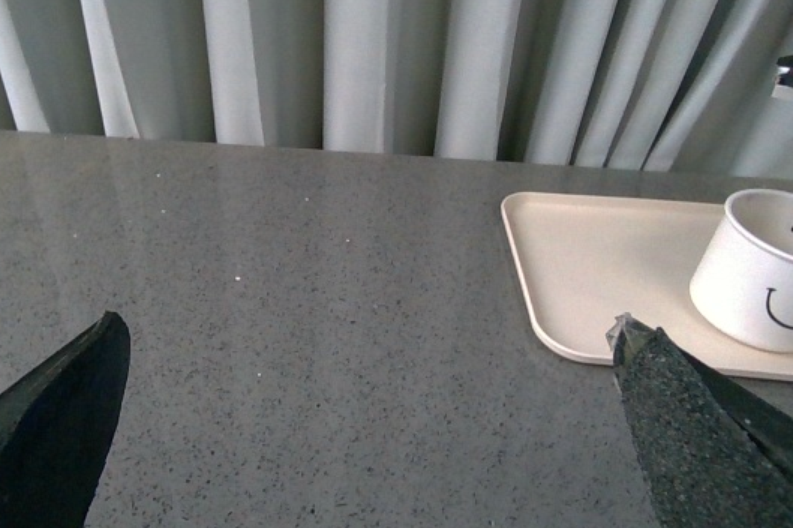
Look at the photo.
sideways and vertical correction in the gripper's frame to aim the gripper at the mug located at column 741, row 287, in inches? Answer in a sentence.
The alignment correction needed for the mug located at column 741, row 287 in the gripper frame is 10.9 in to the right and 6.8 in down.
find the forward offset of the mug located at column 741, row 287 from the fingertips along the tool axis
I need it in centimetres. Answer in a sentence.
The forward distance from the fingertips along the gripper's pointing direction to the mug located at column 741, row 287 is 23.9 cm.
